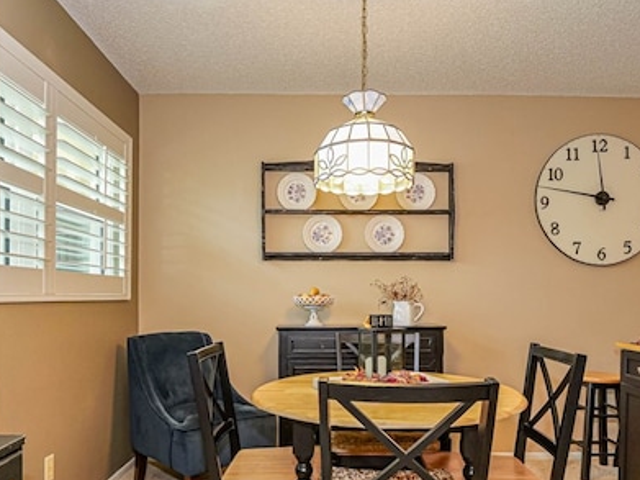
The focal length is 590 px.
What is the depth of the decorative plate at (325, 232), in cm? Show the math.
Edge pixels: (301, 234), (343, 234)
True span ≈ 29.0 cm
Span in the image = 343 − 301 = 42 px
Distance from the camera = focal length × true span / span in the image = 590 × 29.0 / 42 = 407.4 cm
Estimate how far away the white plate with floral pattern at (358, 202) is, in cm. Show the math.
Edge pixels: (338, 200), (377, 201)
True span ≈ 27.1 cm
Span in the image = √((377 − 338)² + (201 − 200)²) = 39 px
Distance from the camera = focal length × true span / span in the image = 590 × 27.1 / 39 = 410.0 cm
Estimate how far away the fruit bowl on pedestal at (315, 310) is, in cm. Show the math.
Edge pixels: (293, 302), (333, 302)
True span ≈ 26.8 cm
Span in the image = 333 − 293 = 40 px
Distance from the camera = focal length × true span / span in the image = 590 × 26.8 / 40 = 395.3 cm
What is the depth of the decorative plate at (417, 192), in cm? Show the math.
Edge pixels: (397, 194), (436, 194)
True span ≈ 27.6 cm
Span in the image = 436 − 397 = 39 px
Distance from the camera = focal length × true span / span in the image = 590 × 27.6 / 39 = 417.5 cm
